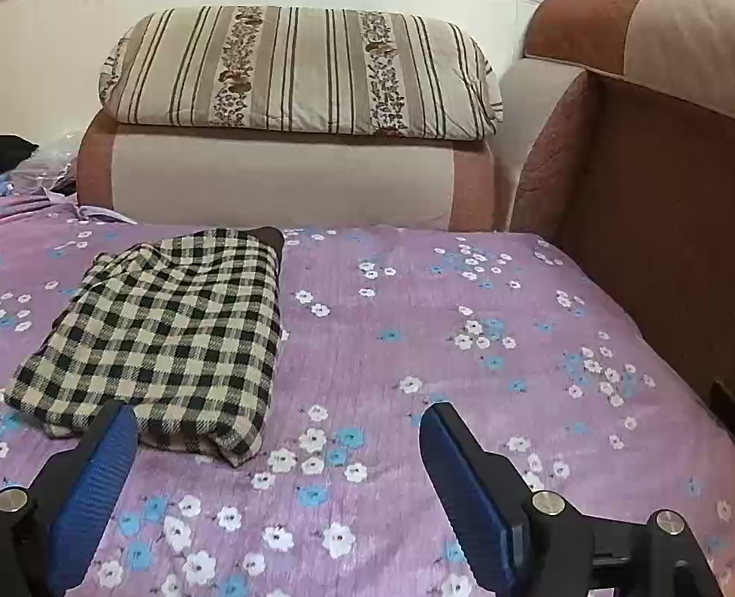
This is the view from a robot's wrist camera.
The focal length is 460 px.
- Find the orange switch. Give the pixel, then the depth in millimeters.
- No orange switch visible
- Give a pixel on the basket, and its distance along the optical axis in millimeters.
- Basket not found
- How far does the point at (34, 110) lie from the point of view of this shot? No need to be exact.
- 872mm
- At which pixel can you see the bedsheet, and how far away, in millimeters?
- (360, 556), 289mm
